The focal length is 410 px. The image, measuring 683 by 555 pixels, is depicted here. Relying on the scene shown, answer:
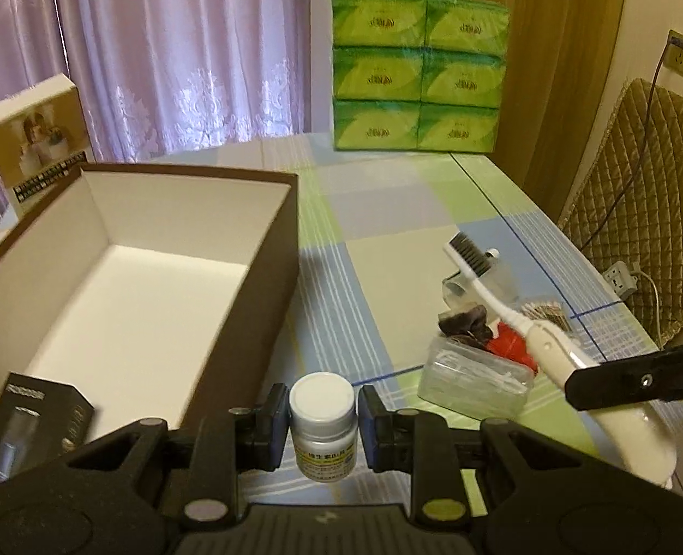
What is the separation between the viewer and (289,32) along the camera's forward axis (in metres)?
1.200

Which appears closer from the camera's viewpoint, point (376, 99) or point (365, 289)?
point (365, 289)

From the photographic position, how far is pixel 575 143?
2.871 ft

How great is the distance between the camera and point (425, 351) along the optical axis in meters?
0.362

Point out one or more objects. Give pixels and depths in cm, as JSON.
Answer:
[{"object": "box", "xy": [122, 296], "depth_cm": 38.6}]

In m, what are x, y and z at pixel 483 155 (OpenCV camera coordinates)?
(0.240, -0.208, 0.639)

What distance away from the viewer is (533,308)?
38.2 cm

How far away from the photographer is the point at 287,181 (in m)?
0.347

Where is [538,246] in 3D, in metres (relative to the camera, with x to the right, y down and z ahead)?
(0.251, -0.041, 0.476)

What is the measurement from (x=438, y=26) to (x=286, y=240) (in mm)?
409

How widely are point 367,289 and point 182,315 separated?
0.613 feet

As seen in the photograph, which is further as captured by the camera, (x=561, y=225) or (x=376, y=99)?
(x=561, y=225)

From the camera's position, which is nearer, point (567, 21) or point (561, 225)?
point (567, 21)

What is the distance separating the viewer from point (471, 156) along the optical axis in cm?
63.4

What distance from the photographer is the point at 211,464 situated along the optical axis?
0.232 feet

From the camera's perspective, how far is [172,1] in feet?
3.382

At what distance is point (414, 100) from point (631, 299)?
0.672 meters

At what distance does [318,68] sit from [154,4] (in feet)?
2.040
